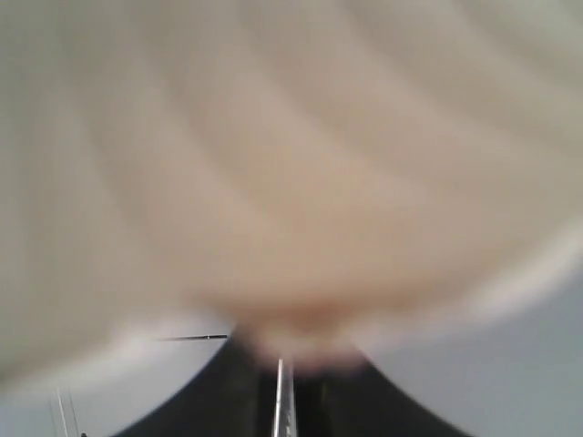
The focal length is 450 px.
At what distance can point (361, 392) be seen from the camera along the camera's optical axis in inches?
2.79

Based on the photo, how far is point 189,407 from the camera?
0.216 ft

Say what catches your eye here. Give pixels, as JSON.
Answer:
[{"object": "pot", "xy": [272, 164]}, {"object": "spoon", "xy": [284, 401]}]

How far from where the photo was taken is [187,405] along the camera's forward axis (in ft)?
0.218

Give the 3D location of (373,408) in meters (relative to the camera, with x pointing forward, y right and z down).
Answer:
(0.066, 0.012, 0.030)

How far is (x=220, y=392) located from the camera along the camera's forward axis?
70 millimetres

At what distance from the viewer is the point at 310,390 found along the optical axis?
0.071 meters

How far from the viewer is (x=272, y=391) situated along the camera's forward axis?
76mm

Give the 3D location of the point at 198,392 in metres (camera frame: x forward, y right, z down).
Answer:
(0.070, -0.014, 0.030)

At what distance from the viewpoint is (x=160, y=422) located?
0.203 ft

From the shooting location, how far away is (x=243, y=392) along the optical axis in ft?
0.231
